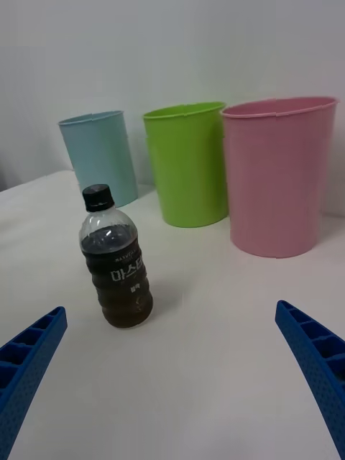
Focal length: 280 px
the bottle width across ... 6.5 cm
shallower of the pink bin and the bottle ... The bottle
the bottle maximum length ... 18.4 cm
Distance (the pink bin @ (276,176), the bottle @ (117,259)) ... 24.7 cm
